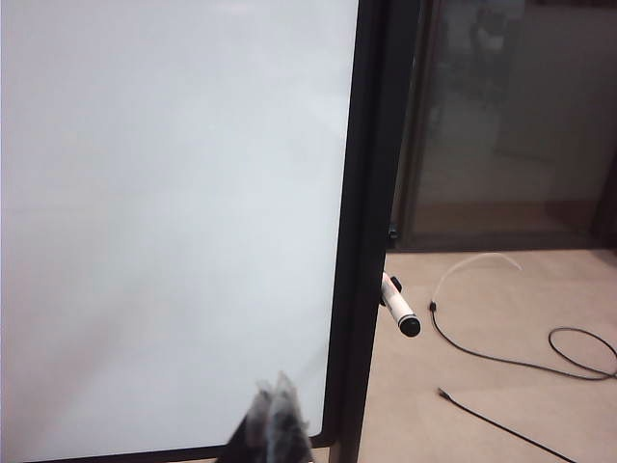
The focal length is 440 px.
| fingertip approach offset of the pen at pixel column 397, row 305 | 19.6 cm. |
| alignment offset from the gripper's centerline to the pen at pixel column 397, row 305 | 6.9 cm to the right, 14.3 cm down. |
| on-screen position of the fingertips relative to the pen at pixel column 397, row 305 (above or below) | Below. |
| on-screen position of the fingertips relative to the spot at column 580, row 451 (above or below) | Above. |
